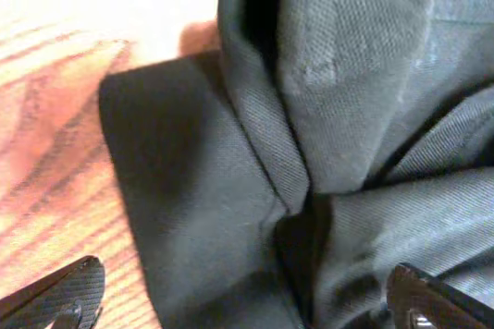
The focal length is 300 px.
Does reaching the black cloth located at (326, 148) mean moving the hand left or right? Right, judging by the image.
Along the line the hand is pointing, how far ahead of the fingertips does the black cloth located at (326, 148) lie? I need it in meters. 0.024 m along the approach axis.
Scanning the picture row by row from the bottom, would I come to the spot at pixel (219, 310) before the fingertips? Yes.
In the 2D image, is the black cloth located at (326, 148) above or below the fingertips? In the 2D image, the black cloth located at (326, 148) is above the fingertips.
